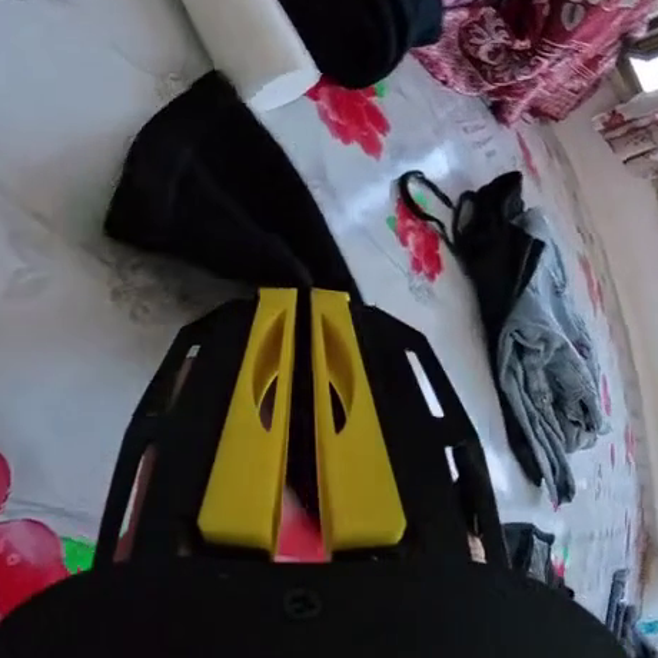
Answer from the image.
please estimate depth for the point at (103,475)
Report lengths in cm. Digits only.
15.4
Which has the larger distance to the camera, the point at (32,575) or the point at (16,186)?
point at (16,186)
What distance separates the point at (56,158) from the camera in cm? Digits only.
16.0
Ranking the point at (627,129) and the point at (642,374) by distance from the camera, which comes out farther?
point at (642,374)
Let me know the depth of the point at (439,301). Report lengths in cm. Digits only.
38.6
